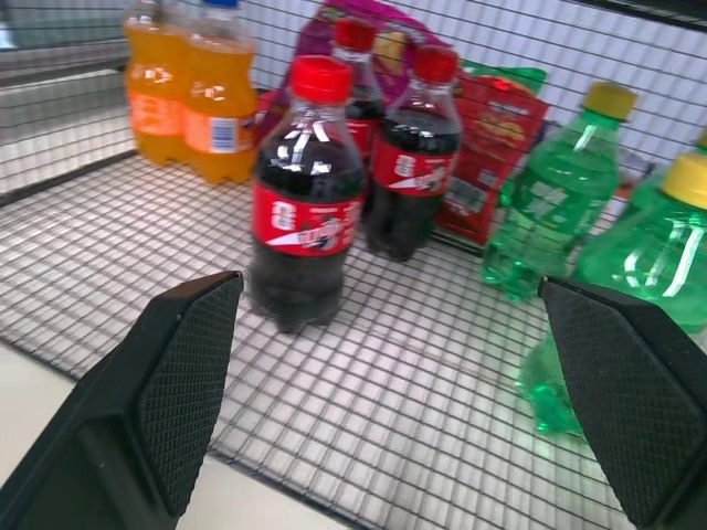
**Question:** The surface at (161, 56) is how far from the camera (millimetres)?
**Answer:** 361

**Question:** In the actual world, the surface at (390, 336) is how far from the surface at (485, 336) (millimetres)?
**Answer:** 71

**Question:** Out of the surface at (663, 454) and the surface at (536, 401), which one is the farther away?
**Answer:** surface at (536, 401)

**Question:** Order the surface at (179, 321) and the surface at (485, 336) by distance to the camera: which is closest?
**Answer:** surface at (179, 321)

**Question:** Not the pixel distance, the real one: how far is the surface at (663, 454) from the surface at (179, 321) (millimetres)?
**Answer:** 75

**Question:** Can you tell how far the surface at (452, 363) is from the camera (millimetres)?
**Answer:** 281

**Question:** How far off is the surface at (390, 336) from whoever took this picture (millimetres)?
**Answer:** 291

